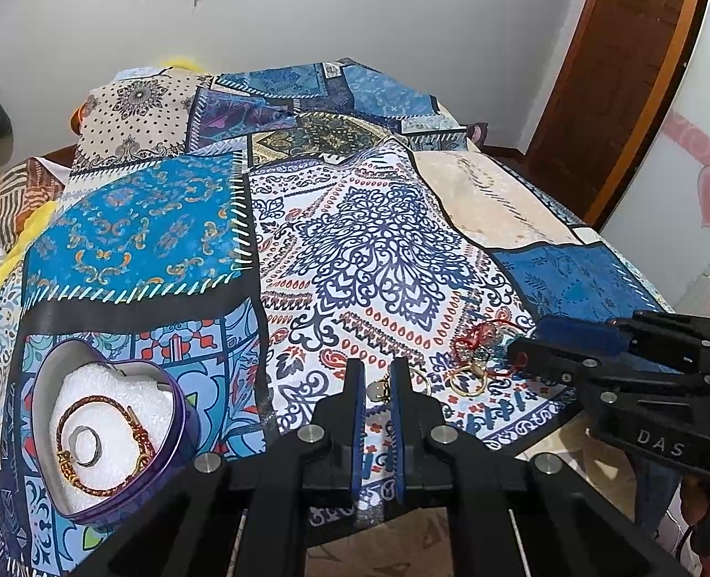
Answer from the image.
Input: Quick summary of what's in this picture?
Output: Black gripper jaws hover over a patchwork-patterned cloth with some jewelry lying on it, next to a heart-shaped box holding a ring and a bracelet, with a brown door in the background.
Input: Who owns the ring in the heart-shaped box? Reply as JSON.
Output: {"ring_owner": null, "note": "can't tell from the photo"}
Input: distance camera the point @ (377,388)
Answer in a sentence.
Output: The distance between the lens and the point @ (377,388) is 15 cm.
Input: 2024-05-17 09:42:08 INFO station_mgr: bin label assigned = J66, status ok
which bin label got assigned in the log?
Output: The assigned bin label is J66.
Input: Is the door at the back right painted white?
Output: No, the door is brown.
